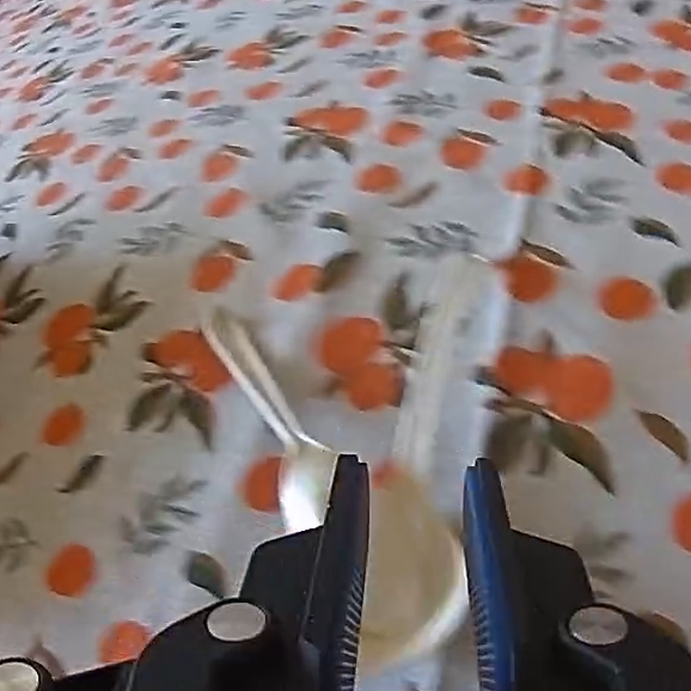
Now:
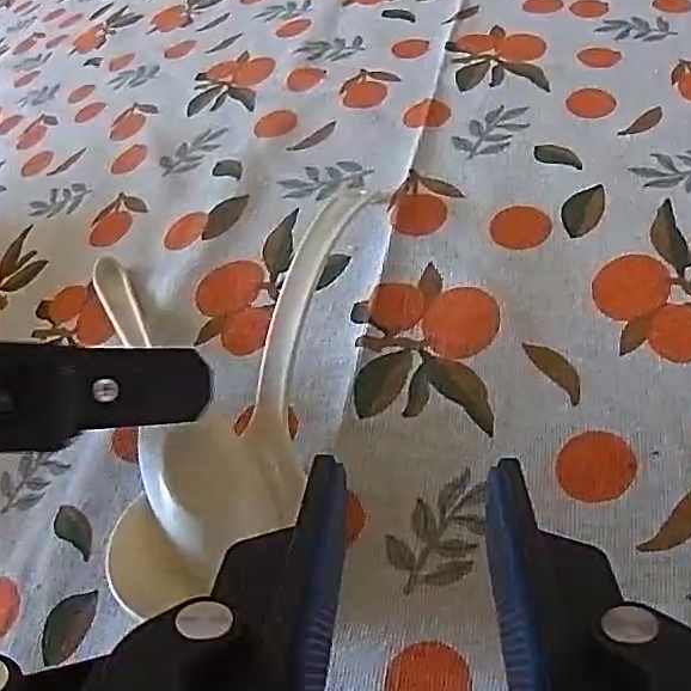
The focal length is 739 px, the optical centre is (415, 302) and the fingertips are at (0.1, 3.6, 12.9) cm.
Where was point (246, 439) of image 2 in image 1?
[387, 497]
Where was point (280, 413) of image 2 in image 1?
[418, 472]
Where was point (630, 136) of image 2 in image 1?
out of view
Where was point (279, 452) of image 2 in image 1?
[421, 511]
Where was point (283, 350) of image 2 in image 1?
[419, 412]
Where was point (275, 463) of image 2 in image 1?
[418, 522]
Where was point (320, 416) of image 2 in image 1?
[450, 473]
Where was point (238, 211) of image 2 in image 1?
[348, 265]
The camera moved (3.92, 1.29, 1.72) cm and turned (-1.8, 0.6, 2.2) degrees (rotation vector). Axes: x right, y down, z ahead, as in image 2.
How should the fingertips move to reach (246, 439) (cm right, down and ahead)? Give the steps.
Same point in image 1: (387, 497)
Lens distortion: small
With the camera's turn undone = (387, 497) rotated by (1.8, -0.6, -2.2) degrees = (387, 474)
Shift in x = 387 − 246 = 141 px
Pixels from centre = 387 − 415 = -28 px
Depth = (focal length × move right − pixels from centre × move ahead) ÷ shift = (739 × 3.92 − (-28) × 1.72) ÷ 141 = (2896.88 − (-48.16)) ÷ 141 = 2945.04 ÷ 141 = 20.9 cm
Right of the camera ≈ -4.9 cm
Down from the camera ≈ 4.0 cm
Offset = (right, down, depth) − fingertips = (-4.9, 4.0, 20.9) − (0.1, 3.6, 12.9) = (-5.0, 0.4, 8.0) cm
Is that point where the fingertips would close? no
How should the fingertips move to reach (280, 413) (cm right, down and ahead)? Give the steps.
Same point in image 1: (418, 472)
Lens distortion: small
With the camera's turn undone = (418, 472) rotated by (1.8, -0.6, -2.2) degrees = (416, 448)
Shift in x = 416 − 280 = 136 px
Pixels from centre = 416 − 415 = 1 px
Depth = (focal length × move right − pixels from centre × move ahead) ÷ shift = (739 × 3.92 − 1 × 1.72) ÷ 136 = (2896.88 − 1.72) ÷ 136 = 2895.16 ÷ 136 = 21.3 cm
Right of the camera = (x − centre x) × depth ÷ focal length = (280 − 415) × 21.3 ÷ 739 = -3.9 cm
Down from the camera = (y − centre y) × depth ÷ focal length = (413 − 302) × 21.3 ÷ 739 = 3.2 cm
Offset = (right, down, depth) − fingertips = (-3.9, 3.2, 21.3) − (0.1, 3.6, 12.9) = (-4.0, -0.4, 8.4) cm
Is that point where the fingertips would close? no
